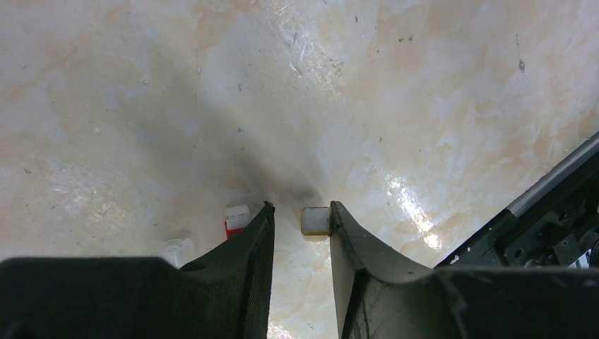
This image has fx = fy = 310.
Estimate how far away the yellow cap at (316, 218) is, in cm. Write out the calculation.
Real size: about 1.4 cm
Endpoints: (316, 207), (316, 235)
Size in the image = 235 - 207 = 28 px
Depth = focal length * real size / size in the image = 310 * 1.4 / 28 = 15.5 cm
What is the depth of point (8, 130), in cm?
11.0
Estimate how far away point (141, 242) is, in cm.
13.9
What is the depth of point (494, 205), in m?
0.203
